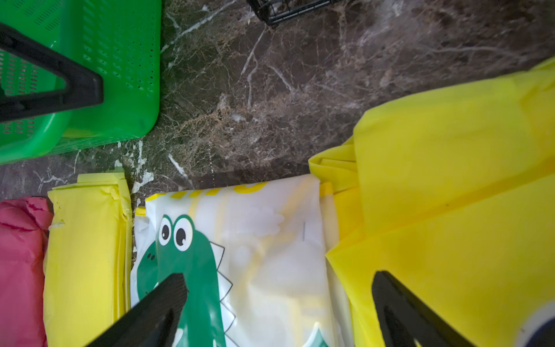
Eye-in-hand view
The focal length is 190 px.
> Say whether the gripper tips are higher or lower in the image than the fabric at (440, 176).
lower
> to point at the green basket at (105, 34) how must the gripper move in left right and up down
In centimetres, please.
16.0 centimeters to the left; 11.6 centimeters up
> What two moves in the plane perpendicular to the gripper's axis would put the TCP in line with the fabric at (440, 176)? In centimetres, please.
9.3 centimeters to the right; 3.7 centimeters up
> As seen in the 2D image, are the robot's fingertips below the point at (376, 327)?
no
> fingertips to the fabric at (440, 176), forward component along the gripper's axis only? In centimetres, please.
3.6 centimeters
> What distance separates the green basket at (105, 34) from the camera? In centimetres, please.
18.0 centimeters
